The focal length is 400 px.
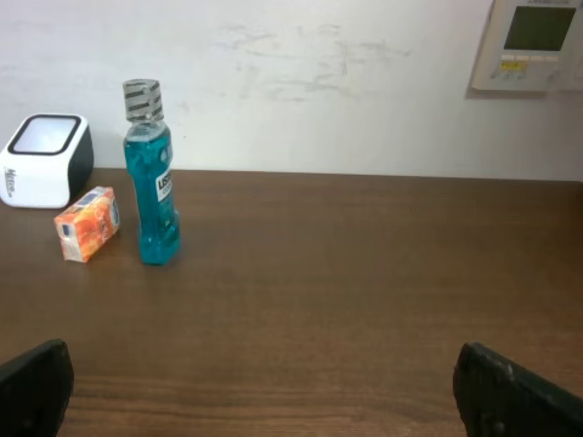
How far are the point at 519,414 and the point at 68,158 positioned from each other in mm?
515

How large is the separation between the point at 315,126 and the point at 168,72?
0.23 m

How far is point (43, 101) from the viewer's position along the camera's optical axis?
0.54 meters

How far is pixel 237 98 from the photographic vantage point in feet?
1.87

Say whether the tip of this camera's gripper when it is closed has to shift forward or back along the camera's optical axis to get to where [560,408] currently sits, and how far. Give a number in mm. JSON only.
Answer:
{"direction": "back", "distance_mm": 28}

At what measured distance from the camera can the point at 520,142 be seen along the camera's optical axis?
2.122ft

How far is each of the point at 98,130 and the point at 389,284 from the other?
0.47 meters

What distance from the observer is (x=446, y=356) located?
327 mm

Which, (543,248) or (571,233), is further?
(571,233)

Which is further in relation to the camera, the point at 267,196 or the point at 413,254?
the point at 267,196

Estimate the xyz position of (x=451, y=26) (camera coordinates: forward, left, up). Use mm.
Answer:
(545, -214, 260)

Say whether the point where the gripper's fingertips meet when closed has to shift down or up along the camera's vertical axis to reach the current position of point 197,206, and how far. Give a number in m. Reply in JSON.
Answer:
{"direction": "up", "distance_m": 0.050}

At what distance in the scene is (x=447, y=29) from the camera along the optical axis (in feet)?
1.79

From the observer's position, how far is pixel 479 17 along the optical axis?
0.54 m

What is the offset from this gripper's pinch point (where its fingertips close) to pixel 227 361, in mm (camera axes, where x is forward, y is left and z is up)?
(206, 42, -75)

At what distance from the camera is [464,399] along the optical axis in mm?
94

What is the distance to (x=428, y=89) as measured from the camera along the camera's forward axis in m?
0.59

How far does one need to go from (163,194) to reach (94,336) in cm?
13.9

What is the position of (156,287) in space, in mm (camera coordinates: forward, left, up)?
(368, 130, -66)

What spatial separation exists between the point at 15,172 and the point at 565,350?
23.50 inches

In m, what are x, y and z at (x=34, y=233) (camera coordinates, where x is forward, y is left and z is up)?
(0.429, 0.295, -0.018)

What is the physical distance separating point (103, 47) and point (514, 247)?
23.10 inches

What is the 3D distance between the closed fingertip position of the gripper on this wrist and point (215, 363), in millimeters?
222

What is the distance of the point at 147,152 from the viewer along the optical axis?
1.099 ft

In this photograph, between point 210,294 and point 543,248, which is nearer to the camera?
point 210,294

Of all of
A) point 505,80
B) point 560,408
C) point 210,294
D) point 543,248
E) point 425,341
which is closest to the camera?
point 560,408

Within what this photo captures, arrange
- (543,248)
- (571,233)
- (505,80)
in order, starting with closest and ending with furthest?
(543,248), (571,233), (505,80)
